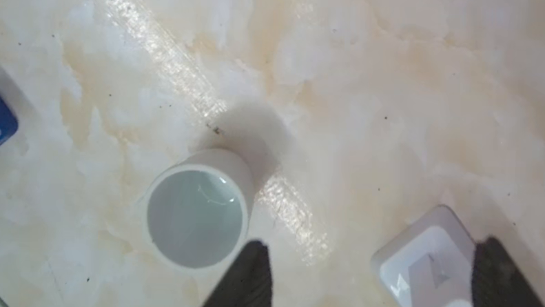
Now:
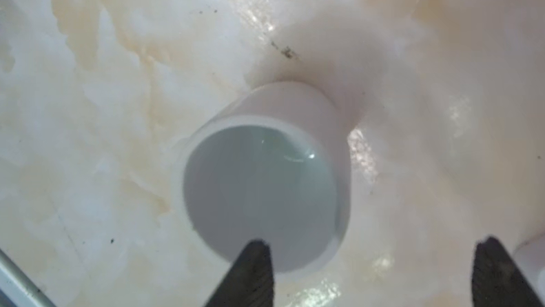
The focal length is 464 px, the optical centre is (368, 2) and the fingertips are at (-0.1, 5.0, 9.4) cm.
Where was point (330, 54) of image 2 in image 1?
[244, 130]
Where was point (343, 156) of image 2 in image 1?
[253, 199]
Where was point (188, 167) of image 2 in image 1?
[148, 210]
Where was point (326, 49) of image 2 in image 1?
[241, 126]
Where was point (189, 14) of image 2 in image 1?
[152, 108]
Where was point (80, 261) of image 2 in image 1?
[61, 299]
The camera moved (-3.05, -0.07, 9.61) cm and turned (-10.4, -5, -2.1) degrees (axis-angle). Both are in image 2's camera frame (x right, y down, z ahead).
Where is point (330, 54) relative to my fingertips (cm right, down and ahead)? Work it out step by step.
Same point in image 1: (244, 130)
Lens distortion: small
Corrected for the turn = (244, 130) rotated by (10.4, 5, 2.1) degrees = (287, 38)
Shift in x = 287 - 330 = -43 px
Pixels from centre = 287 - 368 = -81 px
Depth = (focal length * move right - pixels from centre * move ahead) / shift = (464 * (-3.05) - (-81) * 9.61) / (-43) = (-1415.2 - (-778.41)) / (-43) = -636.79 / (-43) = 14.8 cm
Right of the camera = (x - centre x) * depth / focal length = (330 - 368) * 14.8 / 464 = -1.2 cm
Down from the camera = (y - centre y) * depth / focal length = (54 - 2) * 14.8 / 464 = 1.7 cm
Offset = (right, down, depth) - fingertips = (-1.2, 1.7, 14.8) - (-0.1, 5.0, 9.4) = (-1.1, -3.3, 5.4) cm
If I closed now, would that point be between the fingertips? no
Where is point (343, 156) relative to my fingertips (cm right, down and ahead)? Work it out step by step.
Same point in image 1: (253, 199)
Lens distortion: small, but non-square pixels can throw off triangulation
Depth ≈ 13.1 cm
Right of the camera ≈ -0.7 cm
Down from the camera ≈ 4.1 cm
Offset = (right, down, depth) - fingertips = (-0.7, 4.1, 13.1) - (-0.1, 5.0, 9.4) = (-0.6, -0.9, 3.7) cm
If I closed now, would that point be between the fingertips? no
